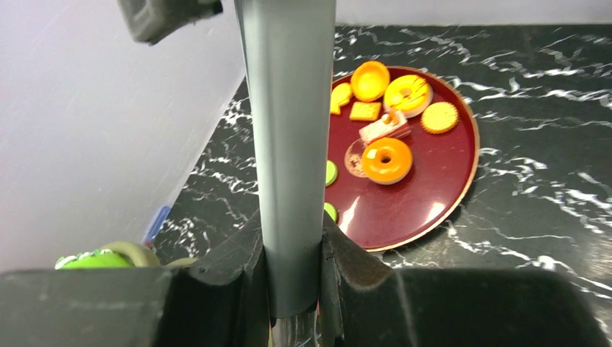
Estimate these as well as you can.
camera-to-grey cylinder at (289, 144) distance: 3 inches
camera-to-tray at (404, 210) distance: 17 inches
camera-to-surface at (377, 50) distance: 22 inches
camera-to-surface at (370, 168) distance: 17 inches
